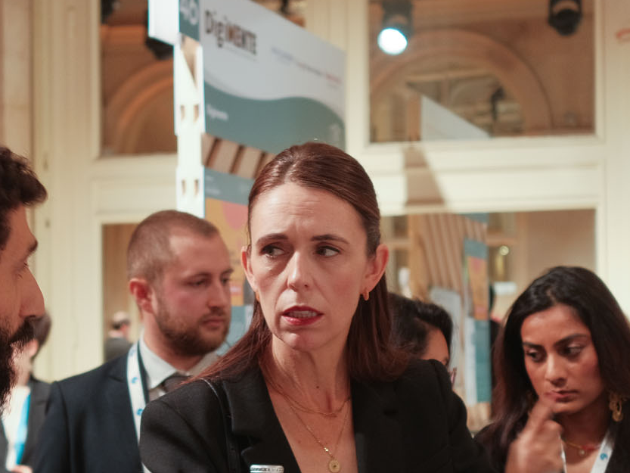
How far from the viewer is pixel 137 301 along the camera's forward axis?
357 centimetres

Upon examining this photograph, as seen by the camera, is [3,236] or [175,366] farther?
[175,366]

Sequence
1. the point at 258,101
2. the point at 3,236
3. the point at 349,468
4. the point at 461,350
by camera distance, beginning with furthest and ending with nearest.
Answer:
the point at 461,350
the point at 258,101
the point at 349,468
the point at 3,236

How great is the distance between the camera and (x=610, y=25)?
6.25m

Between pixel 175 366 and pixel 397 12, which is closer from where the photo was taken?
pixel 175 366

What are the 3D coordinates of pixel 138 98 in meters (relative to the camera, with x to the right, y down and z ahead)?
(-1.11, -0.86, 7.53)

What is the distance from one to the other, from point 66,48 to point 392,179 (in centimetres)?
199

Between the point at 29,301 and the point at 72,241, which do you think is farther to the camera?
the point at 72,241

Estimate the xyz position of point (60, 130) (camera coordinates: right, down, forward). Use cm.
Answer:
(-145, -60, 679)

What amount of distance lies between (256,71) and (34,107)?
2.41m

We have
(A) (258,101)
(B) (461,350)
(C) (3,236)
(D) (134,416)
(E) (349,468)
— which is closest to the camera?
(C) (3,236)

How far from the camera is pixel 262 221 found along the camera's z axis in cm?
201

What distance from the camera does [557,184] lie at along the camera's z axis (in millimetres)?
6364

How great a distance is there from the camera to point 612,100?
6.27 metres

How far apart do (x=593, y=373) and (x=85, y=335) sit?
4.22 meters

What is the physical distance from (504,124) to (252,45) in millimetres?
2133

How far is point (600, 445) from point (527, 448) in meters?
0.18

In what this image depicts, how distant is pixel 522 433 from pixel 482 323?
3.63 metres

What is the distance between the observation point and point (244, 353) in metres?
2.02

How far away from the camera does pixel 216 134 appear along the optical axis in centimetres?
444

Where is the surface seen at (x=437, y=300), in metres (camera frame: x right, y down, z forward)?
(0.62, 0.33, 6.05)

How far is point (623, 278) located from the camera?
608cm

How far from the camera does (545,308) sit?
308 cm
